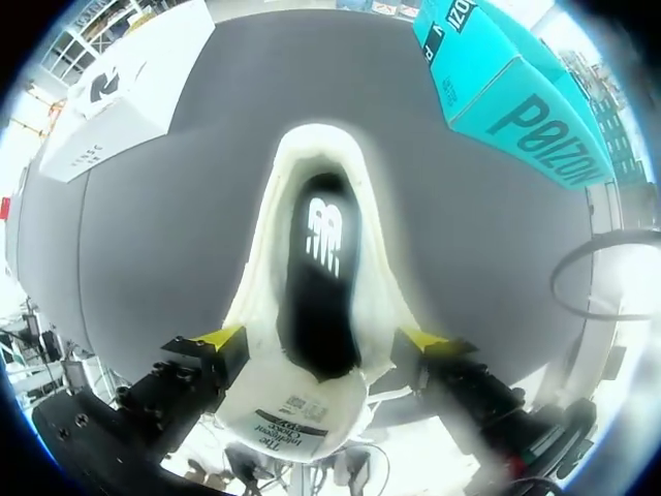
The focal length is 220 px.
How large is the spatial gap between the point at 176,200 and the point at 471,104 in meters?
0.358

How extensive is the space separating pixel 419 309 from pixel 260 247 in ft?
0.585

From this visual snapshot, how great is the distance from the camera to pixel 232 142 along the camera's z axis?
0.694 feet

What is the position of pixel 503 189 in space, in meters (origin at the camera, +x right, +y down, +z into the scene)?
(0.251, -0.085, 0.219)

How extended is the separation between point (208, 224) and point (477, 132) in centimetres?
35.1

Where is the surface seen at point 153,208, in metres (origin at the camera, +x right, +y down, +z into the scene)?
(-0.214, -0.053, 0.209)

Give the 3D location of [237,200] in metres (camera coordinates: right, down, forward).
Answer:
(-0.090, -0.052, 0.211)

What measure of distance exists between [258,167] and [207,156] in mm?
70

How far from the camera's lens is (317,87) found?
0.215m

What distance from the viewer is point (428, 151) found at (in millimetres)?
216

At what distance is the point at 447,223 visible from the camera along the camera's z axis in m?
0.216

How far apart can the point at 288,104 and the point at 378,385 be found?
343 millimetres

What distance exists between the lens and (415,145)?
21.6 cm

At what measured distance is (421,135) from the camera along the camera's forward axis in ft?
0.710

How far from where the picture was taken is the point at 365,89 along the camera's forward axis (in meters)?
0.216

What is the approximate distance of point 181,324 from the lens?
0.208 meters

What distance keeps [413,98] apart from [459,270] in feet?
0.737

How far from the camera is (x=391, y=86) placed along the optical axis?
217 millimetres
